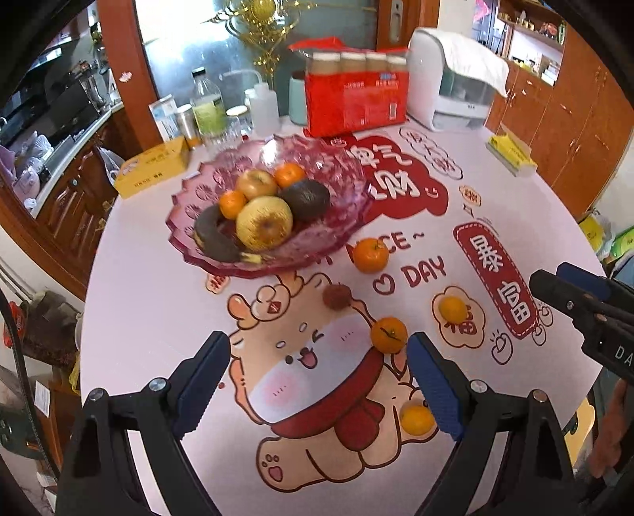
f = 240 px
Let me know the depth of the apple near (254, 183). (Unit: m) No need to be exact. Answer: 0.32
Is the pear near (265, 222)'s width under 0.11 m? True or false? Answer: true
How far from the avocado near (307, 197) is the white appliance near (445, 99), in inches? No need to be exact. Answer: 19
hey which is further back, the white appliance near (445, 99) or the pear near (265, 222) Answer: white appliance
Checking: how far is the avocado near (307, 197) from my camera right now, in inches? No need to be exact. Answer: 12
